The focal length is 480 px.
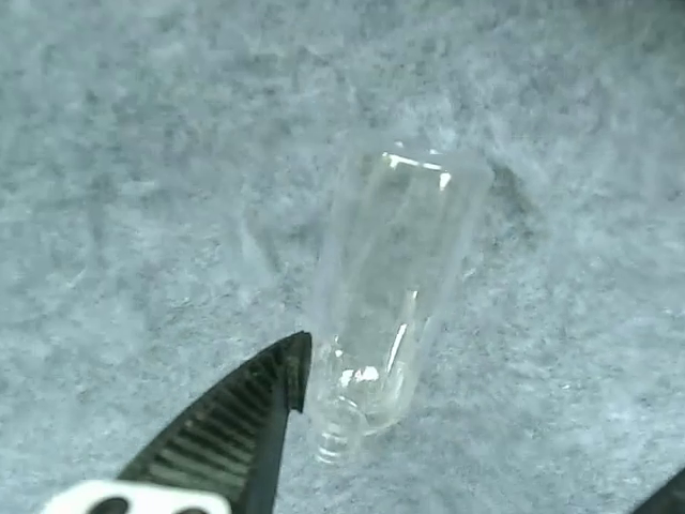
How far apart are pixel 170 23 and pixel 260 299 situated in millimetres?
92

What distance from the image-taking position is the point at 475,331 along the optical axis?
17.3 centimetres

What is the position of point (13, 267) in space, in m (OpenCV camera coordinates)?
(-0.127, 0.004, 0.180)

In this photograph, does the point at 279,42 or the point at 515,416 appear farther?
the point at 515,416

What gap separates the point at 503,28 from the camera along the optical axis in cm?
13.6

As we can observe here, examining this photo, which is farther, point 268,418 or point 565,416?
point 565,416

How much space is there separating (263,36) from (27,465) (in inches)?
8.37

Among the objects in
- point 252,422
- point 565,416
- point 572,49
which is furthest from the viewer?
point 565,416

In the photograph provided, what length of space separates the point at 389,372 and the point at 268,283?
56mm

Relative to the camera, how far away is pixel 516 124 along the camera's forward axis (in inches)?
5.74

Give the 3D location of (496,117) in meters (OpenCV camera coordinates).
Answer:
(0.042, -0.042, 0.145)

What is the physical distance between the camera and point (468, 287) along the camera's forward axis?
0.548ft

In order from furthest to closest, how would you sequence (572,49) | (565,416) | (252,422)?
(565,416)
(572,49)
(252,422)

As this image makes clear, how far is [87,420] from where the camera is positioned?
204 mm

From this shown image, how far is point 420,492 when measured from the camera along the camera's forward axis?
0.662 feet

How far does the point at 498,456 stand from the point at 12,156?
208 mm

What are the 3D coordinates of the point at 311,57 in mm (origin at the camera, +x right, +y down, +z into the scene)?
(-13, -59, 143)

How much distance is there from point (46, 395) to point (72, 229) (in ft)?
0.256

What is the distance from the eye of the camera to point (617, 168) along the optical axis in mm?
148

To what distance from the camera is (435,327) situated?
6.83 inches

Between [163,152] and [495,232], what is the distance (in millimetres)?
112

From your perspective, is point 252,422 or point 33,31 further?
point 33,31

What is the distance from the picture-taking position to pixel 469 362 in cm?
17.8
